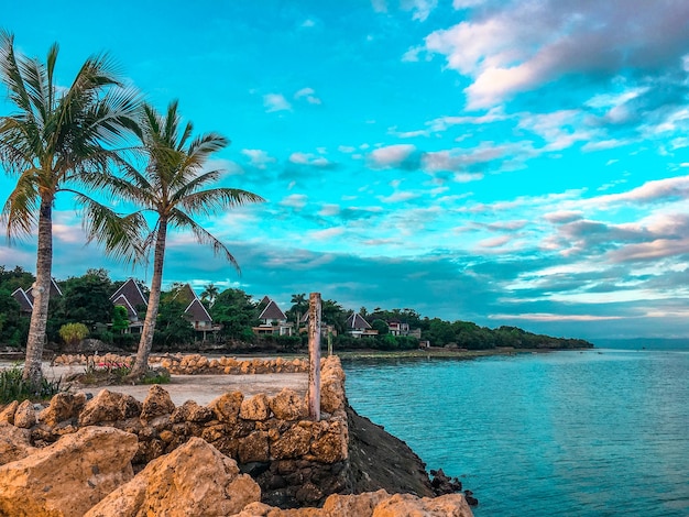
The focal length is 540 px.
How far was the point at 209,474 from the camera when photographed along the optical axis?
15.6 feet

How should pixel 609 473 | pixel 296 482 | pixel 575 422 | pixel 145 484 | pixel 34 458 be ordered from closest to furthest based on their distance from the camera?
pixel 145 484 → pixel 34 458 → pixel 296 482 → pixel 609 473 → pixel 575 422

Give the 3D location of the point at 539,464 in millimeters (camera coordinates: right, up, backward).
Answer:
(5818, -6146, -16219)

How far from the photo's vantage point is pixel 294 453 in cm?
780

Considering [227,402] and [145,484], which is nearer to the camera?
[145,484]

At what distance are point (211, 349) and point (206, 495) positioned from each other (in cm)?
5355

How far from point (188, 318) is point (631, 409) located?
43.3 meters

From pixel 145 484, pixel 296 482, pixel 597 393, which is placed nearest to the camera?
pixel 145 484

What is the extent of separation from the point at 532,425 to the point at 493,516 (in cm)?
1202

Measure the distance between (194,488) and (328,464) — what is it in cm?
356

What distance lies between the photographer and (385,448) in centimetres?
1415

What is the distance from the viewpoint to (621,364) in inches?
3113

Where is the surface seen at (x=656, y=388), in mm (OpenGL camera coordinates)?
(22684, -9482, -39594)

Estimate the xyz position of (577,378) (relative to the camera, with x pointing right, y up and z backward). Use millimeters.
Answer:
(20596, -10663, -48188)

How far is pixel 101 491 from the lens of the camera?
5.69 m

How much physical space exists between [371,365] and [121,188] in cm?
4422

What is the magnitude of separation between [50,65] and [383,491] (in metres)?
11.9

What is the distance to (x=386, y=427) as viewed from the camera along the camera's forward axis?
21516mm

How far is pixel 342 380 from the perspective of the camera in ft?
46.1

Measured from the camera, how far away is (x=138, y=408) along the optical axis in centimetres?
821

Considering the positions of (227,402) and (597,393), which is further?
(597,393)

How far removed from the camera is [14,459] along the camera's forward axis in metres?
6.84
